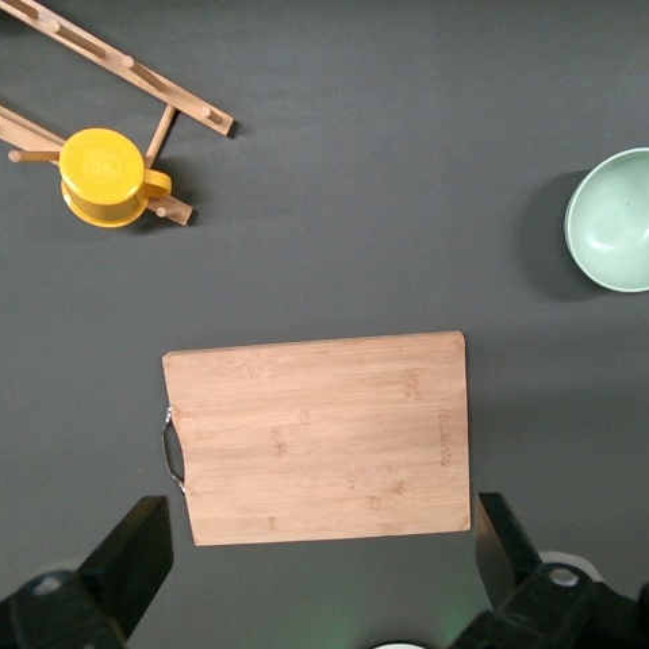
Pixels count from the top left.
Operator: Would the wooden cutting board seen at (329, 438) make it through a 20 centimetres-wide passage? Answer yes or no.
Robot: No
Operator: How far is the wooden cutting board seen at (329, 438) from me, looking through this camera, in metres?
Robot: Estimated at 0.592 metres.
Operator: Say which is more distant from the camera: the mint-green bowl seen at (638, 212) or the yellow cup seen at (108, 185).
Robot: I'd go with the mint-green bowl.
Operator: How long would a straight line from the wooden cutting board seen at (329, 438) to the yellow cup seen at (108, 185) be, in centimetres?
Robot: Best guess: 33.8 centimetres.
